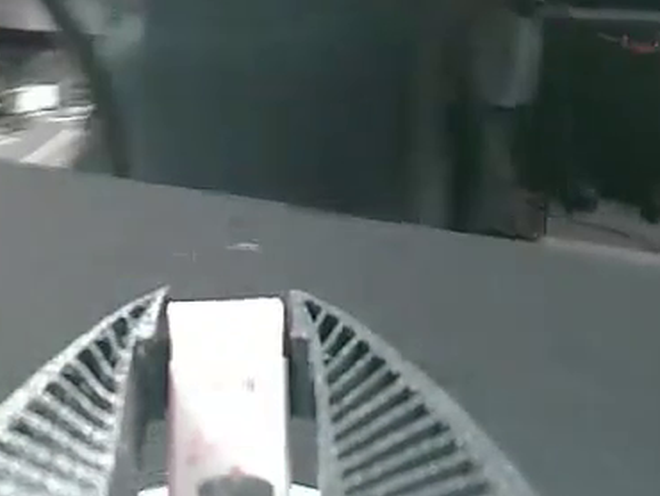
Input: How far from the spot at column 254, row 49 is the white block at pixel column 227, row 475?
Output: about 64.4 cm
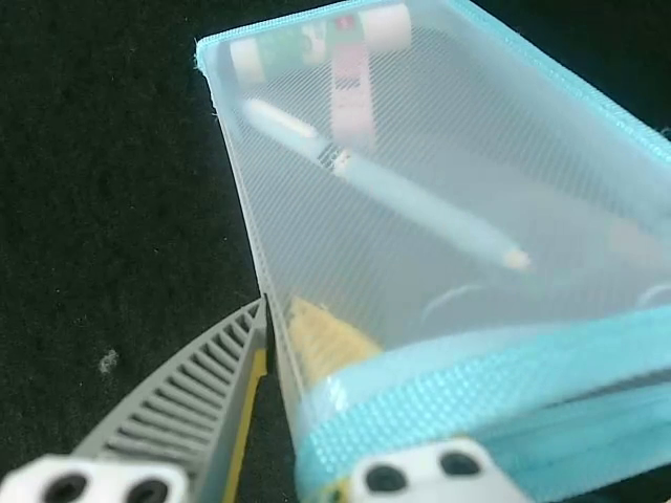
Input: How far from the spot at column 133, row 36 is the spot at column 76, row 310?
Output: about 18.8 cm
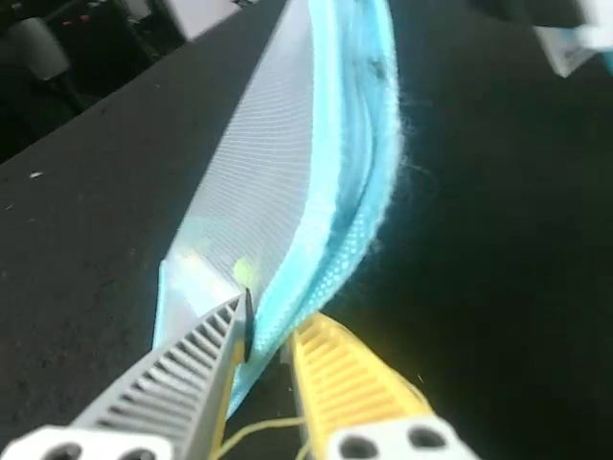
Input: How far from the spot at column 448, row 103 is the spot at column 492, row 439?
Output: about 21.2 cm
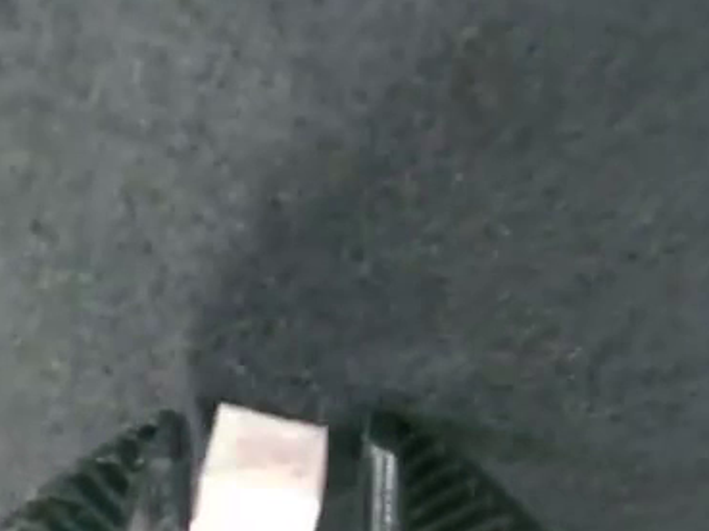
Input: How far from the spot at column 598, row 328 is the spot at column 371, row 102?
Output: about 4.0 cm
